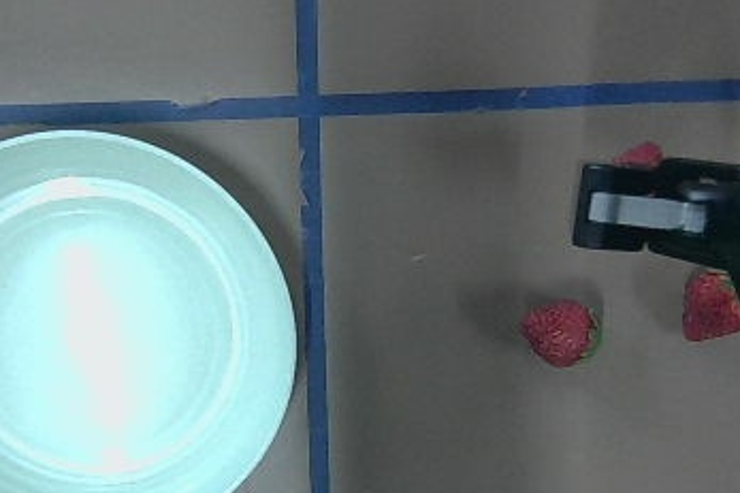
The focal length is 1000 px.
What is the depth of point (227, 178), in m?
0.468
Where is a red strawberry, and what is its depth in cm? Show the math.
Location: (559, 331)
Endpoints: (532, 345), (598, 321)
Size in the image = √((598 - 532)² + (345 - 321)²) = 70 px
Actual size ≈ 3.2 cm
Distance = focal length · actual size / size in the image = 1000 · 3.2 / 70 = 45.7 cm
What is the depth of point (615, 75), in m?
0.463
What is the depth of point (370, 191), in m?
0.471
